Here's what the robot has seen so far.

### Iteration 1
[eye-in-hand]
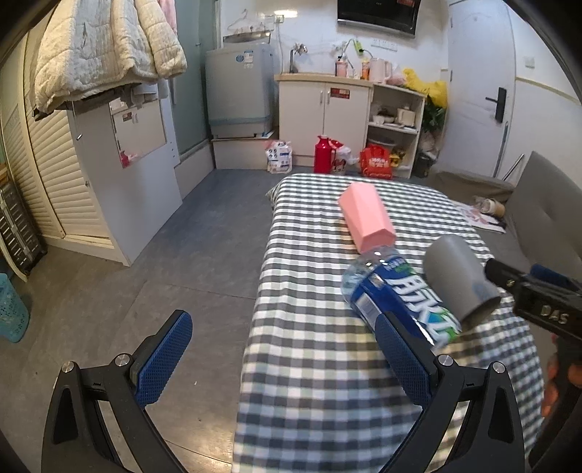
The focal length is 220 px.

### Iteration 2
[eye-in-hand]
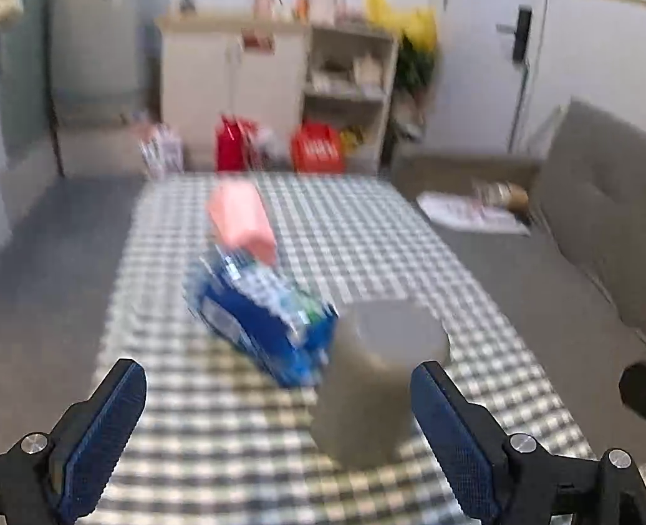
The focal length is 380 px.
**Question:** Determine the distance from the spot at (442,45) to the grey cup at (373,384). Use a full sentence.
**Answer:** The actual distance between the spot at (442,45) and the grey cup at (373,384) is close to 229cm.

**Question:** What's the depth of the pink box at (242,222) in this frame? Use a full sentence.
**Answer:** Seen from the camera, the pink box at (242,222) lies at a depth of 38cm.

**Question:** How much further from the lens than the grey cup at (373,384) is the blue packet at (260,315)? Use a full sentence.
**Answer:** Measured from the camera, the blue packet at (260,315) sits behind the grey cup at (373,384) by 7cm.

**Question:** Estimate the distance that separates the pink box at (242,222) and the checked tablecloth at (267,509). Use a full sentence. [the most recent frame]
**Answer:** A string stretched from the pink box at (242,222) to the checked tablecloth at (267,509) would measure 27cm.

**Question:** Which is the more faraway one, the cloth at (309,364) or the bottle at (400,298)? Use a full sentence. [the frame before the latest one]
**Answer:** Of the pair the cloth at (309,364) and the bottle at (400,298), the one farther out is the cloth.

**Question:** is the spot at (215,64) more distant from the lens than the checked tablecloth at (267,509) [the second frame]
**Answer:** yes

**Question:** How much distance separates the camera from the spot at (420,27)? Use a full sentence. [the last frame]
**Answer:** The spot at (420,27) sits 181cm from the camera.

